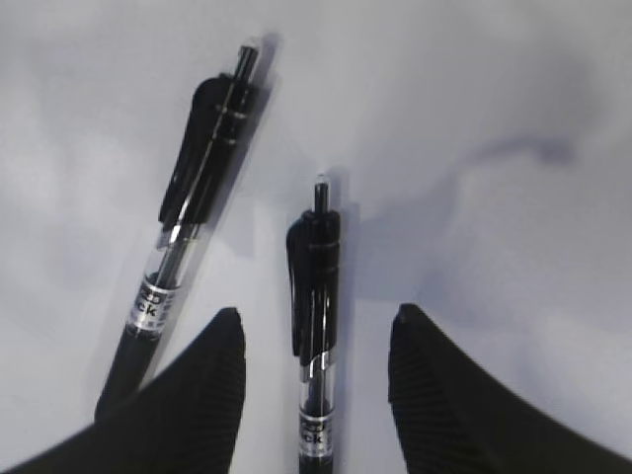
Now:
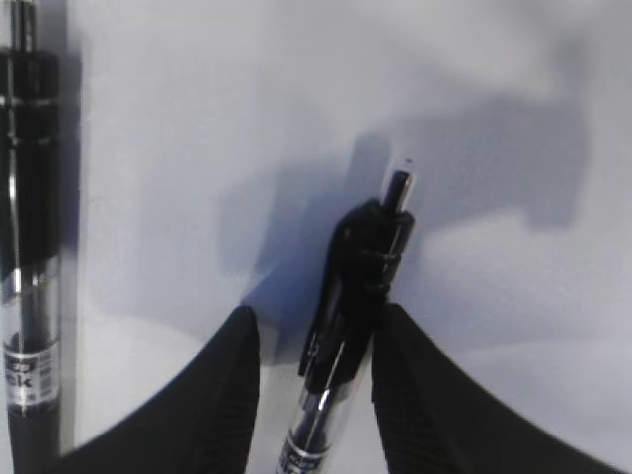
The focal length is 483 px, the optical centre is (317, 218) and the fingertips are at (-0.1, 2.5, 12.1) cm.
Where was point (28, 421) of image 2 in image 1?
[137, 342]
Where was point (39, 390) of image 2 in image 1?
[157, 320]
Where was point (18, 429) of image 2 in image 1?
[126, 347]
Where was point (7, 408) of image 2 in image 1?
[125, 327]
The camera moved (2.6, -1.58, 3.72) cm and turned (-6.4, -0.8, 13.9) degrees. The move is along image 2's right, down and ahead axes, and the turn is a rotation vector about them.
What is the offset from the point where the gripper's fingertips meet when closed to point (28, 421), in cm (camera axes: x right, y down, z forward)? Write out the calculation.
In image 1: (137, 342)
Lens distortion: small
With the camera's turn undone = (137, 342) rotated by (6.4, 0.8, -13.9) degrees = (177, 323)
Disparity in x = 177 - 28 = 149 px
Pixels from centre = 177 - 317 = -140 px
Depth = (focal length × move right - pixels from centre × move ahead) / disparity = (483 × 2.6 - (-140) × 3.72) / 149 = (1255.8 - (-520.8)) / 149 = 1776.6 / 149 = 11.9 cm
Right of the camera = (x - centre x) × depth / focal length = (28 - 317) × 11.9 / 483 = -7.1 cm
Down from the camera = (y - centre y) × depth / focal length = (421 - 218) × 11.9 / 483 = 5.0 cm
From the fingertips = (right, down, depth) - fingertips = (-7.1, 5.0, 11.9) - (-0.1, 2.5, 12.1) = (-7.0, 2.5, -0.2) cm
Between the fingers? no
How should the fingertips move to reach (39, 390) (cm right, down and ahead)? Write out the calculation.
In image 1: (157, 320)
Lens distortion: small
With the camera's turn undone = (157, 320) rotated by (6.4, 0.8, -13.9) degrees = (190, 298)
Disparity in x = 190 - 39 = 151 px
Pixels from centre = 190 - 317 = -127 px
Depth = (focal length × move right - pixels from centre × move ahead) / disparity = (483 × 2.6 - (-127) × 3.72) / 151 = (1255.8 - (-472.44)) / 151 = 1728.24 / 151 = 11.4 cm
Right of the camera = (x - centre x) × depth / focal length = (39 - 317) × 11.4 / 483 = -6.6 cm
Down from the camera = (y - centre y) × depth / focal length = (390 - 218) × 11.4 / 483 = 4.1 cm
From the fingertips = (right, down, depth) - fingertips = (-6.6, 4.1, 11.4) - (-0.1, 2.5, 12.1) = (-6.5, 1.6, -0.7) cm
Between the fingers? no
